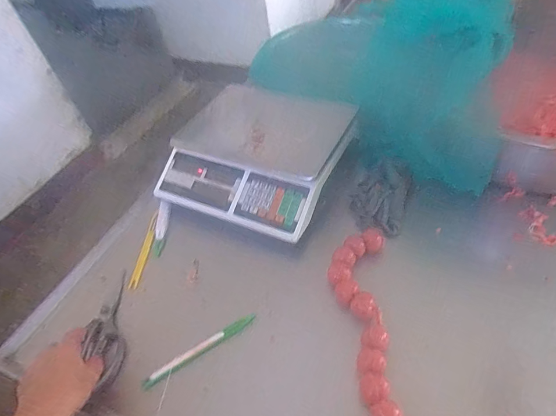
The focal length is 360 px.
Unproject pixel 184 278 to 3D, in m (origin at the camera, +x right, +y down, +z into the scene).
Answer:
(-0.158, 0.119, 0.623)

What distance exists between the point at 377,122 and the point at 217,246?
390mm

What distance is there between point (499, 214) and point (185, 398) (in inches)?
23.09

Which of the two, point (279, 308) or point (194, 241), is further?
point (194, 241)

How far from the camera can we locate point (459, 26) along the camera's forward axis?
0.656 meters

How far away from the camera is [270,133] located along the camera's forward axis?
709 mm

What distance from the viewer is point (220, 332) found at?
542mm

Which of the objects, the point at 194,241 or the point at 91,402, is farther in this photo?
the point at 194,241

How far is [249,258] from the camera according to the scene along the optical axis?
2.047 feet

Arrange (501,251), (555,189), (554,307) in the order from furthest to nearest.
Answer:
(555,189) > (501,251) > (554,307)

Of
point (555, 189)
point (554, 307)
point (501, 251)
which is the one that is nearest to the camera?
point (554, 307)

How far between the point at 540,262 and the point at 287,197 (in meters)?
0.419

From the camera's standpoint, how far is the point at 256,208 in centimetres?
65.0

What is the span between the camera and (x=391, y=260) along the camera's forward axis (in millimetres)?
615

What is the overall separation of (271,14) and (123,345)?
83.16 inches

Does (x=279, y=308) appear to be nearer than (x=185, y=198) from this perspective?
Yes

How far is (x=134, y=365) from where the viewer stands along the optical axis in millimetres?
533

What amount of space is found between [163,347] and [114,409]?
9.8 cm

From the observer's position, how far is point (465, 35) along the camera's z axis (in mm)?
642

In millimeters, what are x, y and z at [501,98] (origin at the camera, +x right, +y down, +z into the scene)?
(392, -192, 614)

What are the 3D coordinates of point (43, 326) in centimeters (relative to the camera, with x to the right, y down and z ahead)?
(-36.9, 18.8, 59.9)

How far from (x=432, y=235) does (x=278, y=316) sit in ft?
0.981

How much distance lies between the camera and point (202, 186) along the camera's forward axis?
27.50 inches
